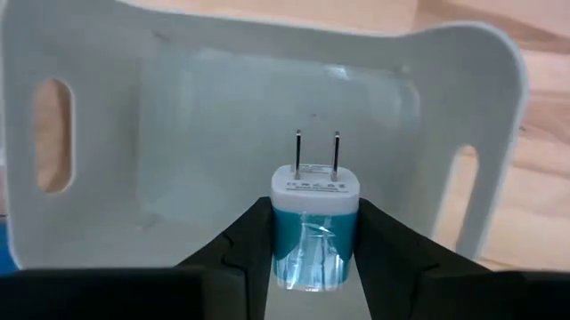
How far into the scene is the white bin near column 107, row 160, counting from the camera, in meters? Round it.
It's 0.17 meters away.

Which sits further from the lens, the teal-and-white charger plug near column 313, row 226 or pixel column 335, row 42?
That would be pixel column 335, row 42.

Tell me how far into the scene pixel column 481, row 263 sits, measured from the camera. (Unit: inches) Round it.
Around 7 inches.

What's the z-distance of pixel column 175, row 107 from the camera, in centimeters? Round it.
I'd estimate 19 centimeters.

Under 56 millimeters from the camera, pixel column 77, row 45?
no

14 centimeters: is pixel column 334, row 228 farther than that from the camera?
no

